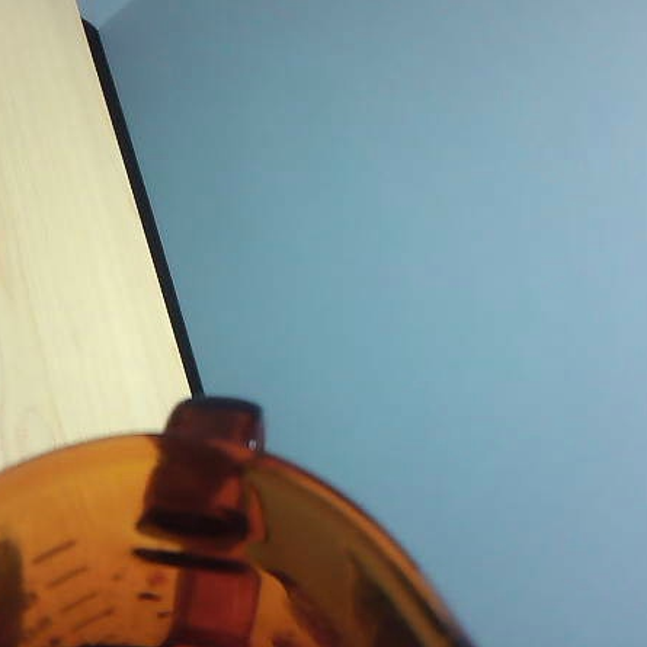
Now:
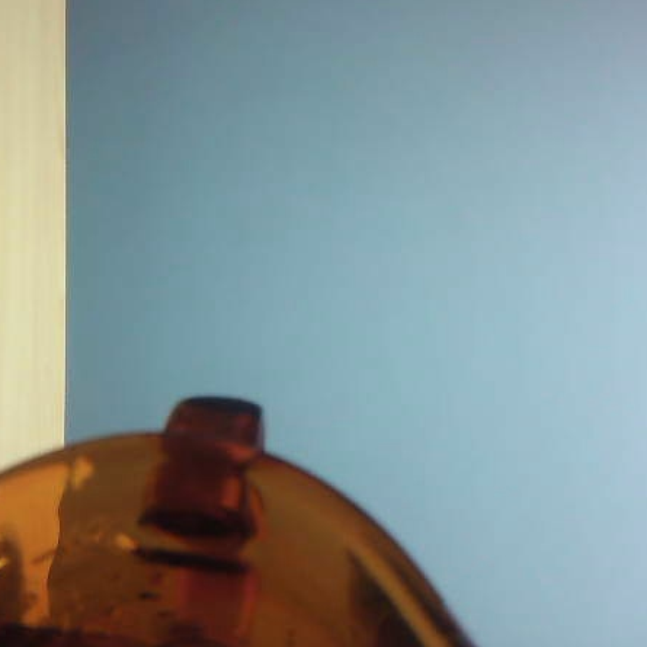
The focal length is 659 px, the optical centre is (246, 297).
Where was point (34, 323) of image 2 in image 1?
[152, 373]
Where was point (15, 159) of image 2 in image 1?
[91, 230]
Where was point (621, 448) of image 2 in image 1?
out of view
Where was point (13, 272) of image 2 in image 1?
[119, 331]
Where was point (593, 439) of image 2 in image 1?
out of view
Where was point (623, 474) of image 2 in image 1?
out of view
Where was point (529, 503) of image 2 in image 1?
out of view
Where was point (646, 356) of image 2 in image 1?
out of view
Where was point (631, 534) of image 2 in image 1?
out of view
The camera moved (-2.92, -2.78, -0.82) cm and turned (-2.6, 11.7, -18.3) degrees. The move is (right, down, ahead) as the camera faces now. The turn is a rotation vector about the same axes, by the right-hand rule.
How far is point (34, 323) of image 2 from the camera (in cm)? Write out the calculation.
Match in image 1: (152, 373)
Lens distortion: small
Corrected for the turn = (152, 373) rotated by (2.6, -11.7, 18.3) degrees = (-4, 289)
Shift in x = -4 - 34 = -38 px
Pixels from centre = -4 - 246 = -250 px
Depth = (focal length * move right - pixels from centre * move ahead) / shift = (659 * (-2.92) - (-250) * (-0.82)) / (-38) = (-1924.28 - 205) / (-38) = -2129.28 / (-38) = 56.0 cm
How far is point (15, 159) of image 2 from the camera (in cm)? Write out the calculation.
Match in image 1: (91, 230)
Lens distortion: small
Corrected for the turn = (91, 230) rotated by (2.6, -11.7, 18.3) degrees = (-23, 123)
Shift in x = -23 - 15 = -38 px
Pixels from centre = -23 - 246 = -269 px
Depth = (focal length * move right - pixels from centre * move ahead) / shift = (659 * (-2.92) - (-269) * (-0.82)) / (-38) = (-1924.28 - 220.58) / (-38) = -2144.86 / (-38) = 56.4 cm
